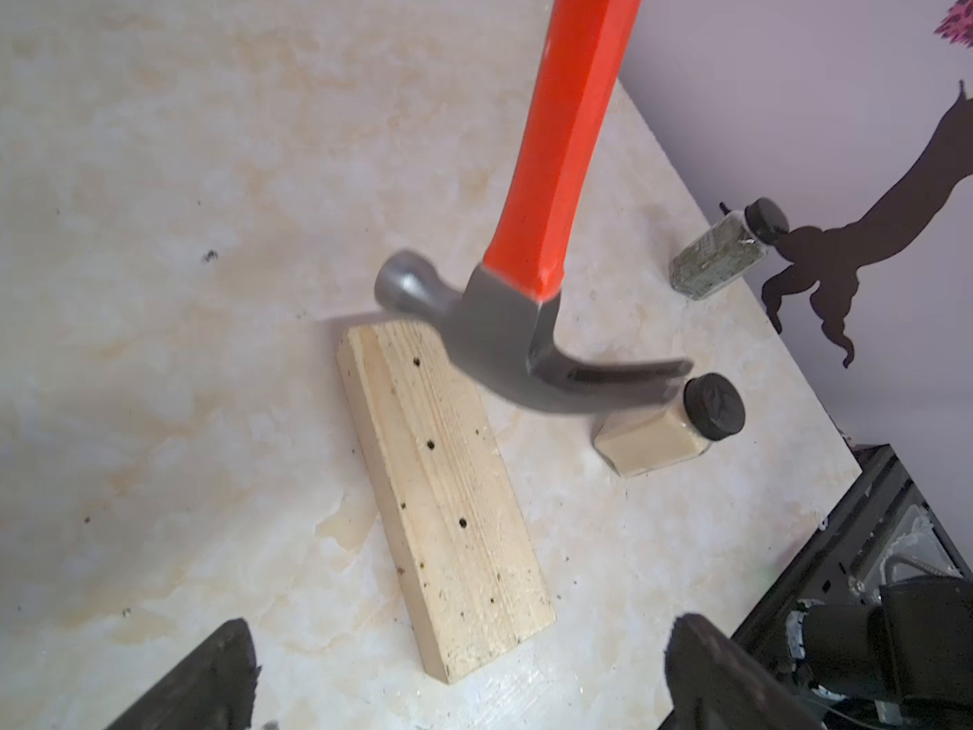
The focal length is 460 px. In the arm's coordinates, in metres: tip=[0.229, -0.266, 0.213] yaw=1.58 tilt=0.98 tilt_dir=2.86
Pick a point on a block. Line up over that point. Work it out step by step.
Block: pixel (455, 507)
Where the gripper would land: (320, 632)
Gap right in the picture ≈ 0.068 m
Gap up in the picture ≈ 0.064 m
Picture right, in the arm's axes = (cos(yaw), sin(yaw)) = (cos(1.58), sin(1.58)) = (-0.009, 1.000)
Picture up, in the arm's axes = (-sin(yaw), cos(yaw)) = (-1.000, -0.009)
Move = gap right × picture right + gap up × picture up = 0.068 × (-0.009, 1.000) + 0.064 × (-1.000, -0.009) = (-0.065, 0.067) m
Goal = tip + move = (0.229, -0.266) + (-0.065, 0.067) = (0.164, -0.199) m
Length of the move = √((-0.065)² + 0.067²) = 0.093 m
Lined up to begin with (within 0.02 m)? 0.093 ≥ 0.02, so no
